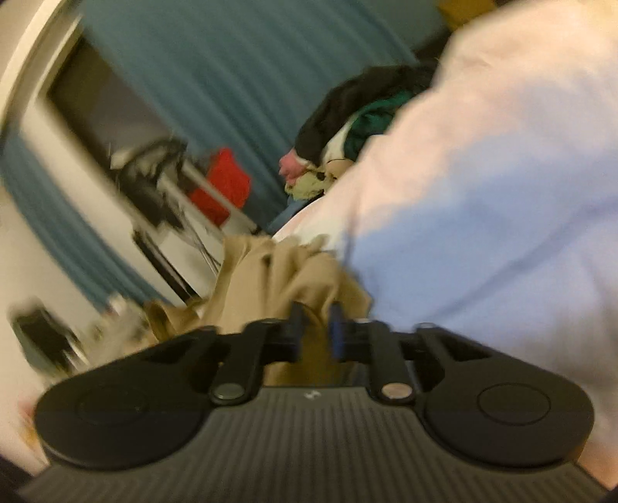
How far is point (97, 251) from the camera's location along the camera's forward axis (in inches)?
57.63

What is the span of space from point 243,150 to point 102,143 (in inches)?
42.76

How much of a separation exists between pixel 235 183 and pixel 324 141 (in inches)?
14.35

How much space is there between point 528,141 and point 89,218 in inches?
83.54

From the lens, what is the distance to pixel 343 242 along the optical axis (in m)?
0.243

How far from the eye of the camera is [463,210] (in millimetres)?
163

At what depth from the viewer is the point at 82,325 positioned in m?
1.398

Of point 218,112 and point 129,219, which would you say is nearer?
point 218,112

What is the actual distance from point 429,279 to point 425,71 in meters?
0.940

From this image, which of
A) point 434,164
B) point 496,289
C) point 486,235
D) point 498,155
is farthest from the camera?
point 434,164

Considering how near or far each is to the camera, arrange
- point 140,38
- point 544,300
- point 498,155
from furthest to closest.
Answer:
point 140,38, point 498,155, point 544,300

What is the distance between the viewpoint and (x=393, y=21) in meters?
1.068

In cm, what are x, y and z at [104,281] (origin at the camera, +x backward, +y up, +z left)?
(-153.7, -27.6, 141.8)

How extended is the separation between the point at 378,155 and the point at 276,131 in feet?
3.663

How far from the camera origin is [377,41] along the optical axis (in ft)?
3.676

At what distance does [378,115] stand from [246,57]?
0.769 meters

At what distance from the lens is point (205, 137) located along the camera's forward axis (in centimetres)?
126.9

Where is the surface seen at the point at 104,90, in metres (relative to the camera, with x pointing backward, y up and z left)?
(-1.277, 0.964, 1.356)

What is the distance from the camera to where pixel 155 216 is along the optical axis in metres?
1.617

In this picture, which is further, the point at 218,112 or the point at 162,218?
the point at 162,218

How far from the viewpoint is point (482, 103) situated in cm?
20.2

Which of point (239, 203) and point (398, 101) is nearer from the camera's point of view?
point (398, 101)

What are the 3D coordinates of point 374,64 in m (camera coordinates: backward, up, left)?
(-1.168, 0.849, -0.291)
